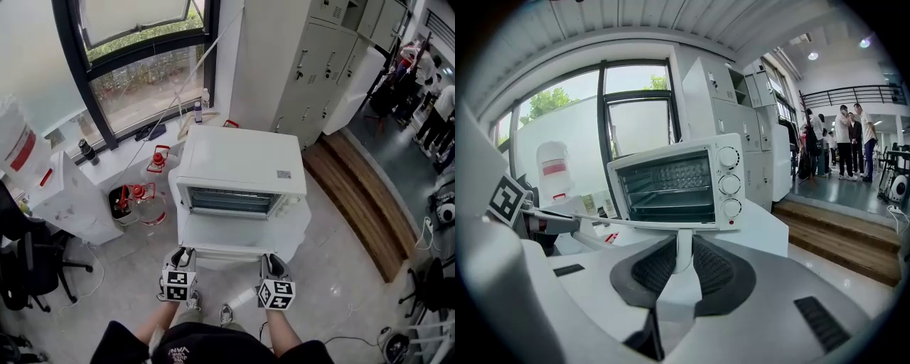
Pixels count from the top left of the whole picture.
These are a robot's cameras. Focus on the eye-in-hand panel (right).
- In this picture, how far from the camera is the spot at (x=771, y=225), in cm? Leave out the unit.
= 27.3
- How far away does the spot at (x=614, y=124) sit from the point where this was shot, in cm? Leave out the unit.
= 113.1
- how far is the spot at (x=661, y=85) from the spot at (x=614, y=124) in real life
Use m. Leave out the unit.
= 0.851
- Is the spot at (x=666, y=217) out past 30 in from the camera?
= no
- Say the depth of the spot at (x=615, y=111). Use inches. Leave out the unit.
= 42.7
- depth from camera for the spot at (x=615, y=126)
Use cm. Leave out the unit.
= 114.6
